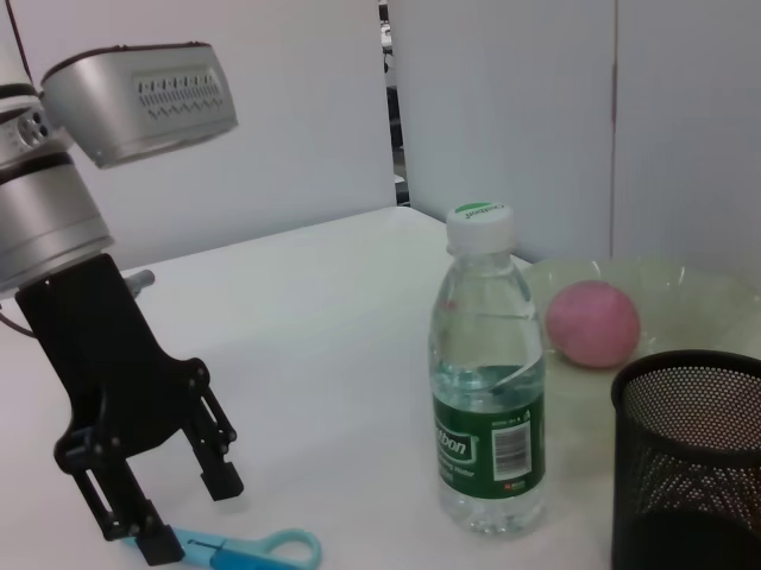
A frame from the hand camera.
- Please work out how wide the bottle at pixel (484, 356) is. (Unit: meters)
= 0.057
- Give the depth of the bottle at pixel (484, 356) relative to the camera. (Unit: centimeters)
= 35.3
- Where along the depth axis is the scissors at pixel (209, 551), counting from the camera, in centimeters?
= 39.5
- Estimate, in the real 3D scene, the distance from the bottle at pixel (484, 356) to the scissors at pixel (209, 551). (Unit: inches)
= 7.3
